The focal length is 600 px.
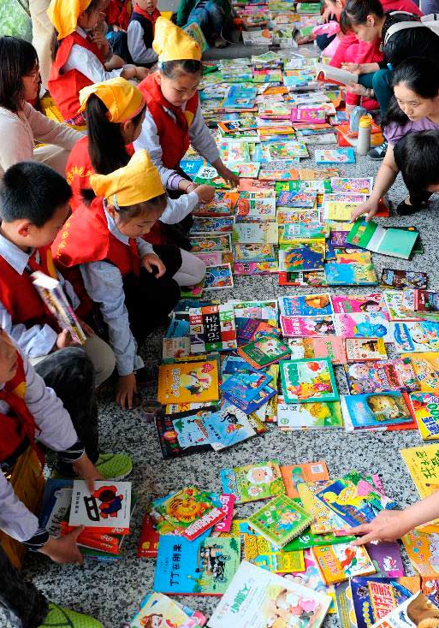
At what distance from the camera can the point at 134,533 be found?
1813mm

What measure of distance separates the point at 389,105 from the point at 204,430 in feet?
6.91

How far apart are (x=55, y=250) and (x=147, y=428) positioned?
2.30 feet

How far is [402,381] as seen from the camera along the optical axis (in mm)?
2160

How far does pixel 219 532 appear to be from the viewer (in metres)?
1.77

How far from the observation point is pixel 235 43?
510 cm

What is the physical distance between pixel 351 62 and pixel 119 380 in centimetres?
261

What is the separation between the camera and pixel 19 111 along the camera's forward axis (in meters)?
2.49

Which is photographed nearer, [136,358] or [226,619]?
[226,619]

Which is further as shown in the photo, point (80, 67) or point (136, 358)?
point (80, 67)

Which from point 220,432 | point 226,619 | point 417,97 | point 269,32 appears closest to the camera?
point 226,619

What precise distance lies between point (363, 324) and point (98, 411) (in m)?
1.08

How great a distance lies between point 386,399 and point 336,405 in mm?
175

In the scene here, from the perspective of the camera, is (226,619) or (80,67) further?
(80,67)

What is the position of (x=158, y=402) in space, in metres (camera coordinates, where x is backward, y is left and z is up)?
(-2.22, 0.22, -0.33)

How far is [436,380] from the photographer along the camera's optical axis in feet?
7.06

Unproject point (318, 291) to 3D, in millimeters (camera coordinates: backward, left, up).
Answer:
(-2622, -433, 98)

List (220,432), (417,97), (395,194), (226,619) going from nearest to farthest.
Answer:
(226,619)
(220,432)
(417,97)
(395,194)

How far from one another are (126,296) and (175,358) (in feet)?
1.01

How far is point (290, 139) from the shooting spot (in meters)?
3.71

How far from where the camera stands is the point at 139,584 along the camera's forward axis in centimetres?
168

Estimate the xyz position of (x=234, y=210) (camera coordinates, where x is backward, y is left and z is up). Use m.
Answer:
(-3.14, -0.08, 0.54)

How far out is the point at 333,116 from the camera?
387cm
